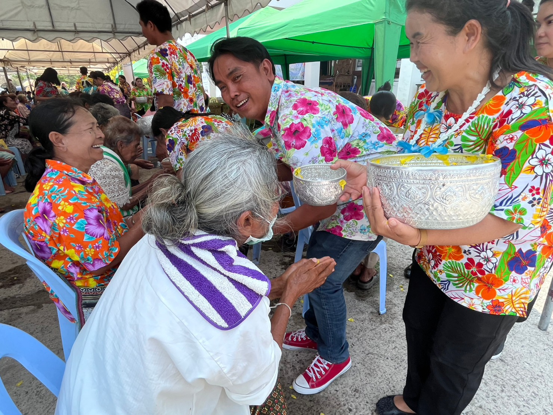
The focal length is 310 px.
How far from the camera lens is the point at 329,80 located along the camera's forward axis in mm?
10805

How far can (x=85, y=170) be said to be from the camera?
186 cm

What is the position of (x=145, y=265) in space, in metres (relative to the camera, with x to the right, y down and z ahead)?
(-0.39, 0.17, 0.93)

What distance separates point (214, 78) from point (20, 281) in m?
2.92

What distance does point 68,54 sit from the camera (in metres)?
13.4

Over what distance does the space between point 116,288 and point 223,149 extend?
542 mm

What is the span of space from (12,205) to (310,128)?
5476 mm

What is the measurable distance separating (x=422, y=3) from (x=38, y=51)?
1388cm

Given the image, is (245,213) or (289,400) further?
(289,400)

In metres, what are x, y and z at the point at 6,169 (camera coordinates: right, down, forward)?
(-4.51, -0.64, 5.25)

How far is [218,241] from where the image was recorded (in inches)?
36.0

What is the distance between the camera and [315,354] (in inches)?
84.0

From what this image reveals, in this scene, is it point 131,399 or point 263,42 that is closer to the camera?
point 131,399

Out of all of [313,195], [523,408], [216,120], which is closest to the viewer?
[313,195]

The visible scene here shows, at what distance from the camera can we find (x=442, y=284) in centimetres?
116

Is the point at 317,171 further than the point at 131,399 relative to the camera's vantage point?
Yes

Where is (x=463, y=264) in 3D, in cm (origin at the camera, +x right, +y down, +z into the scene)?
(64, 20, 107)

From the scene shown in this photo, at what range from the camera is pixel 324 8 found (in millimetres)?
5191

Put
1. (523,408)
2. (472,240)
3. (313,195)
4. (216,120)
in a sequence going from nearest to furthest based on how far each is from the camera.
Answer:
1. (472,240)
2. (313,195)
3. (523,408)
4. (216,120)

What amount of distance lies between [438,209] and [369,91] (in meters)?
9.38

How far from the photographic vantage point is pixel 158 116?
304cm

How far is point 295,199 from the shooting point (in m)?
2.71

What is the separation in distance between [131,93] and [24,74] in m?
38.3
